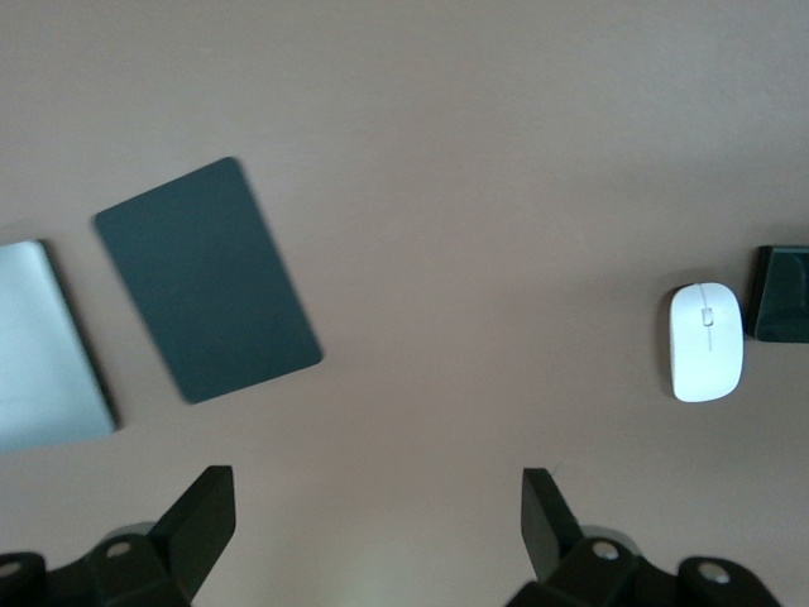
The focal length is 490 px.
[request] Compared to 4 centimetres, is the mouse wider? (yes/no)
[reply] yes
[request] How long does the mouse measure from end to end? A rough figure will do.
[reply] 11 centimetres
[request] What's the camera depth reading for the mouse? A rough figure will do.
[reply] 42 centimetres
